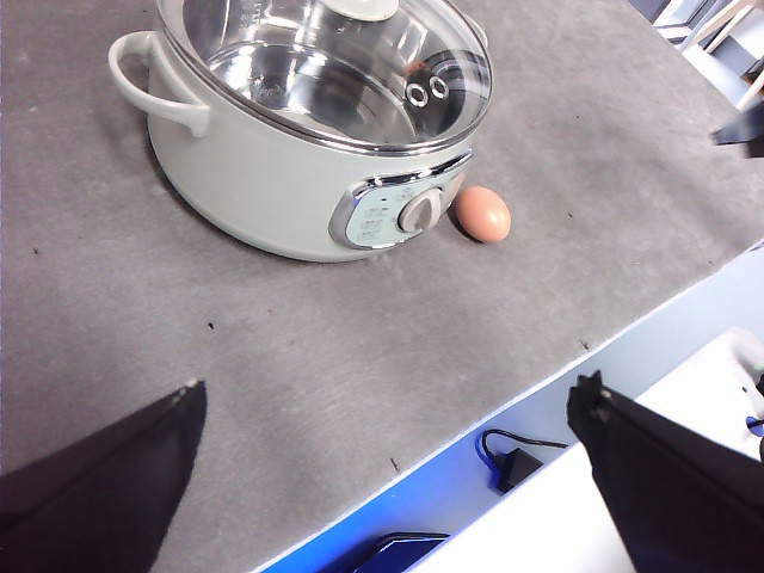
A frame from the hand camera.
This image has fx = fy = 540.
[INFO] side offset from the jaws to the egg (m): 0.09 to the right
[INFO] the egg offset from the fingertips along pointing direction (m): 0.38
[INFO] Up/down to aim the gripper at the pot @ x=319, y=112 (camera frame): up
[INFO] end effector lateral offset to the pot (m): 0.06 to the left
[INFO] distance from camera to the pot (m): 0.48
